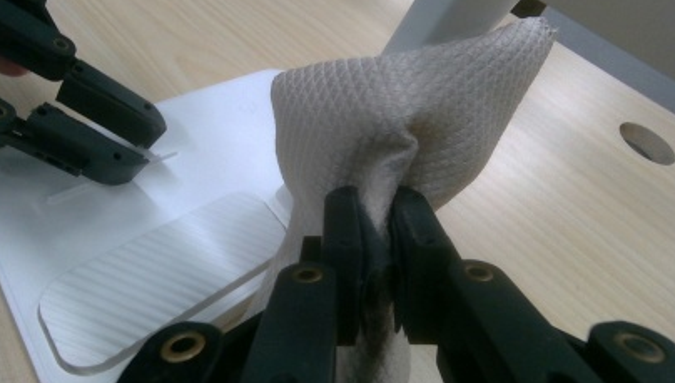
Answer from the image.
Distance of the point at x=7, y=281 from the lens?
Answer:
approx. 130 millimeters
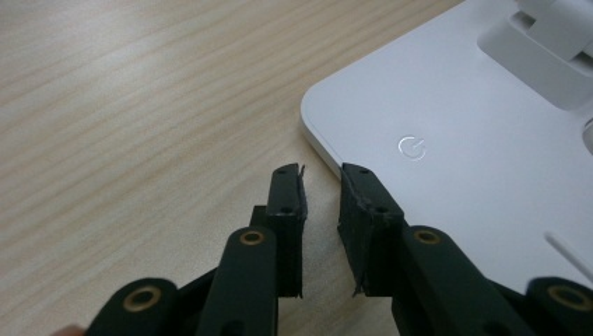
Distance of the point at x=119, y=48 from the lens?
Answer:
approx. 150 millimeters
